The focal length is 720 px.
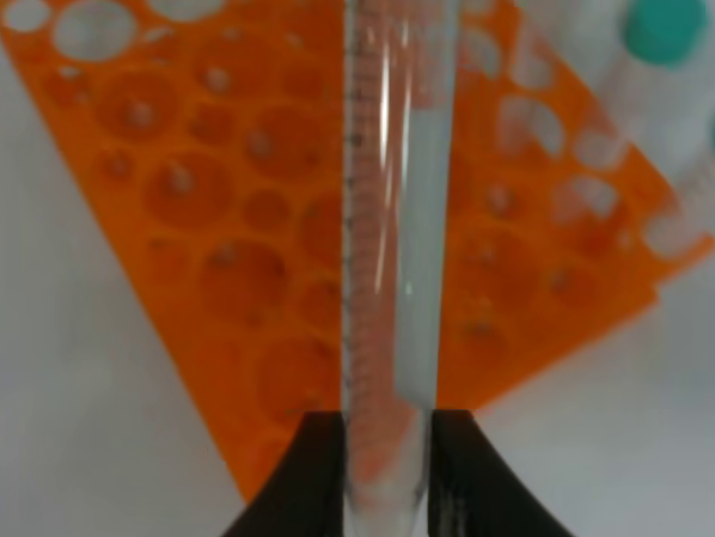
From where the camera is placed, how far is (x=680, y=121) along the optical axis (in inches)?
12.87

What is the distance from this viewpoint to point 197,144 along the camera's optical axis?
0.788ft

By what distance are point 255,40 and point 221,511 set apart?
166 mm

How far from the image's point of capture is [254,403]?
0.702ft

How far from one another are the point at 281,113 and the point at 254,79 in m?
0.016

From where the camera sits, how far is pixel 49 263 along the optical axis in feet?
0.931

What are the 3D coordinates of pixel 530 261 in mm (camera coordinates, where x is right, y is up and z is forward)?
(60, 2, 253)

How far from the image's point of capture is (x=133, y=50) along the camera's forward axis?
0.252 meters

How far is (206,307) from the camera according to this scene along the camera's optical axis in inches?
8.77

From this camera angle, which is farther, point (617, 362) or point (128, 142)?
point (617, 362)

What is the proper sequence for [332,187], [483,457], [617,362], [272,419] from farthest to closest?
1. [617,362]
2. [332,187]
3. [272,419]
4. [483,457]

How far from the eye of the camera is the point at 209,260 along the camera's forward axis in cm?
22.8

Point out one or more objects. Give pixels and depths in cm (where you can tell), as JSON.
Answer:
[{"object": "rack", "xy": [219, 227], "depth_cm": 23.1}, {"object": "tube", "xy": [391, 227]}]

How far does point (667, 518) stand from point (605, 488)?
0.077 ft

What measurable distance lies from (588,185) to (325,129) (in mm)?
99

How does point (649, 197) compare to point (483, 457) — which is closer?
point (483, 457)

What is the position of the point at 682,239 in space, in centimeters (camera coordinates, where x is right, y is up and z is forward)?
(11.6, 1.0, 26.1)

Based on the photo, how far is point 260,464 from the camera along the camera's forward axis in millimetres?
208
